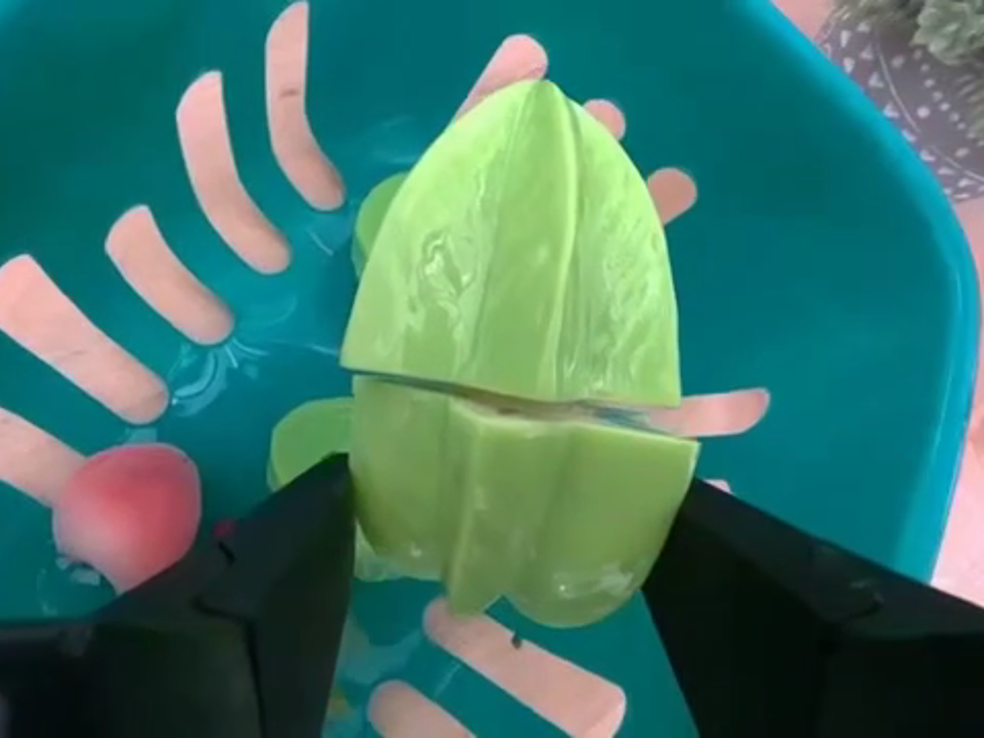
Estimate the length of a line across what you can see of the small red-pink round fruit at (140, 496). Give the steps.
Physical size ~ 3.2 cm
Opposite edges: (92, 566), (176, 447)
Size in the image = sqrt((176 - 92)**2 + (566 - 447)**2) = 146 px
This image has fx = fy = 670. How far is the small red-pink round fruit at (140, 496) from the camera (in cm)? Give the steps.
Depth = focal length * physical size / size in the image = 670 * 3.2 / 146 = 14.7 cm
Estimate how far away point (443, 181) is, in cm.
9.3
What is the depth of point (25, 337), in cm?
12.8
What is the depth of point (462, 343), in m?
0.087
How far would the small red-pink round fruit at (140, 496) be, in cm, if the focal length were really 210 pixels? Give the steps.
Depth = focal length * physical size / size in the image = 210 * 3.2 / 146 = 4.6 cm
